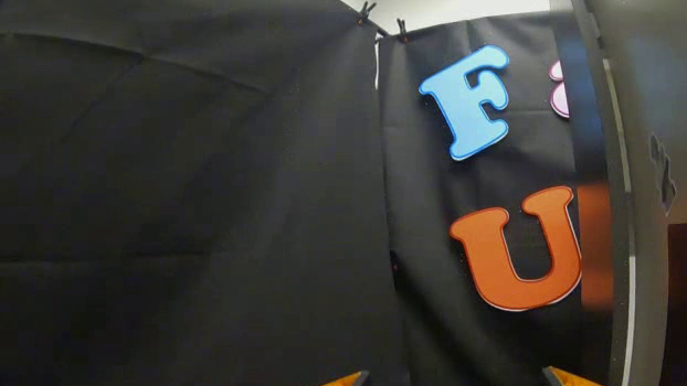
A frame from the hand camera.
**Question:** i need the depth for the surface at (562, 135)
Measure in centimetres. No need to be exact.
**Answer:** 75 centimetres.

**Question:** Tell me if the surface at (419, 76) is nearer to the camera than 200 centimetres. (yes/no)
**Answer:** Yes.

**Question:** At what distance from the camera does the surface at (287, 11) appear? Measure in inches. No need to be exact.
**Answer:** 28 inches.

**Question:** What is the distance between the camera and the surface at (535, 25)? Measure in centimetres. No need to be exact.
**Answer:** 79 centimetres.

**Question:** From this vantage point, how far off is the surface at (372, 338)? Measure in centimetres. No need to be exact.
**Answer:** 78 centimetres.

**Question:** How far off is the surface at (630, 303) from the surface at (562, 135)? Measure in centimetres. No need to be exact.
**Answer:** 65 centimetres.

